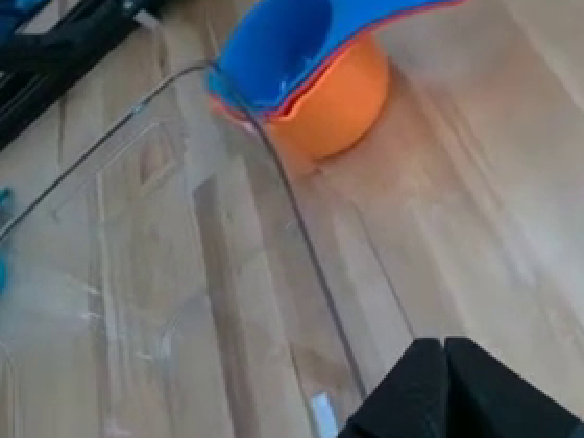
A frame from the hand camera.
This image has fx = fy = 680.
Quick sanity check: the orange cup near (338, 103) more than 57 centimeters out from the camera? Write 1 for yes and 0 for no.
0
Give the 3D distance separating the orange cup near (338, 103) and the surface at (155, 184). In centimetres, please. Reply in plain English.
Around 18.6 centimeters.
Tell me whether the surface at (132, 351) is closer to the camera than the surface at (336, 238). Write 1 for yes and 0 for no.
0
